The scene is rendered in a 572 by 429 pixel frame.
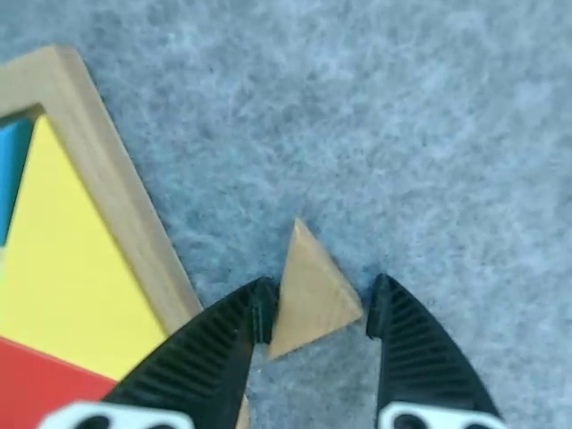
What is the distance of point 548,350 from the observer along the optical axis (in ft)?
0.411

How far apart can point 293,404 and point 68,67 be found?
0.121m

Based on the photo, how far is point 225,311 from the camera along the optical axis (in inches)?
4.21

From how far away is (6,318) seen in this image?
0.394ft

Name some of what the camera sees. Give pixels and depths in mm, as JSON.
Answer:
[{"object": "tan triangle", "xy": [312, 293], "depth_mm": 118}]

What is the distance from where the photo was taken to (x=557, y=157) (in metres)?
0.102

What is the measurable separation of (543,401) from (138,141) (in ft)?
0.492

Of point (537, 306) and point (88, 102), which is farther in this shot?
point (537, 306)

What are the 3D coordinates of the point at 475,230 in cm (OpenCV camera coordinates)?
(4.9, 0.4, 11.1)

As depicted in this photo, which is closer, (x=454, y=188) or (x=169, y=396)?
(x=169, y=396)

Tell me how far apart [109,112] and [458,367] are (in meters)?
0.104

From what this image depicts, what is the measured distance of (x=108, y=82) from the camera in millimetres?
102

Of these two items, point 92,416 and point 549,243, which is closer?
point 92,416

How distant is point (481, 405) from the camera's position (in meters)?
0.078

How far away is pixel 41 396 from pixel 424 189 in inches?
5.42

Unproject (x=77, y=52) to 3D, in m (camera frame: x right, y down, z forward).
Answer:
(-0.052, -0.039, 0.096)

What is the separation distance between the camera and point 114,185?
0.335 ft

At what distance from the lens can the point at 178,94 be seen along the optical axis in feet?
0.333
